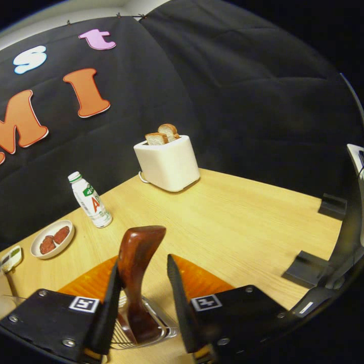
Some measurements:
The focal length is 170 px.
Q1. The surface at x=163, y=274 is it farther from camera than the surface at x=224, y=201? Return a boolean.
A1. false

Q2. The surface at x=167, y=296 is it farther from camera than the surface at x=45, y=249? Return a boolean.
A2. false

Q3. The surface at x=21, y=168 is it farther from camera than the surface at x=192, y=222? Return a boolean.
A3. true

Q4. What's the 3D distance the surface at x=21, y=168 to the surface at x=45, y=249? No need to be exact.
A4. 40 cm

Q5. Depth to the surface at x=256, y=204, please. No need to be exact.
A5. 32 cm

